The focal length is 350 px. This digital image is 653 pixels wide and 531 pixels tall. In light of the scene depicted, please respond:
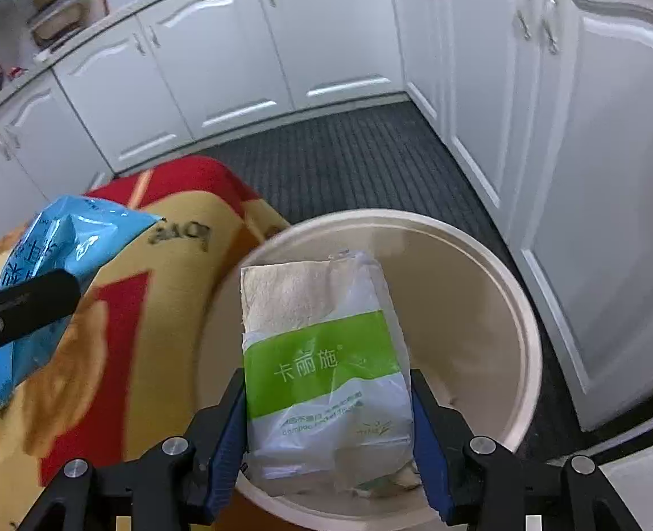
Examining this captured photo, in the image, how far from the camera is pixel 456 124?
890mm

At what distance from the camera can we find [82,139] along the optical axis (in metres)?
1.205

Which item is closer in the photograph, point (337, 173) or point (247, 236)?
point (247, 236)

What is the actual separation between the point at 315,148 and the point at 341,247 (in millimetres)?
1001

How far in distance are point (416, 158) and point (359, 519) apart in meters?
1.084

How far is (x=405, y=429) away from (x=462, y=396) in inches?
13.06

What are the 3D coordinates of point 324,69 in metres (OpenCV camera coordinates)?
(-0.006, -0.775, 1.234)

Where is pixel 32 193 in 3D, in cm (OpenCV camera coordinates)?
(-103.3, -27.7, 89.8)

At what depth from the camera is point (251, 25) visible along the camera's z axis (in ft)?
3.453

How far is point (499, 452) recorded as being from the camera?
6.8 centimetres

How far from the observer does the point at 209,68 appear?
1158mm

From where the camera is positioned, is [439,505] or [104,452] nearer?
[439,505]

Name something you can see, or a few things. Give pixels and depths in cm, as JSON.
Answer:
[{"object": "beige bin", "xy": [508, 296], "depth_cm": 24.5}, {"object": "soft tissue pack", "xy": [326, 370], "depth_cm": 10.0}]

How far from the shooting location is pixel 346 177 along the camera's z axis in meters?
1.098

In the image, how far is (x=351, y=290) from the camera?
116 mm

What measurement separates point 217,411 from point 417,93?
4.323 ft

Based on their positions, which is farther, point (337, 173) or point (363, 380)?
point (337, 173)

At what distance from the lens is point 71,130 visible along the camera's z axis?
1125mm
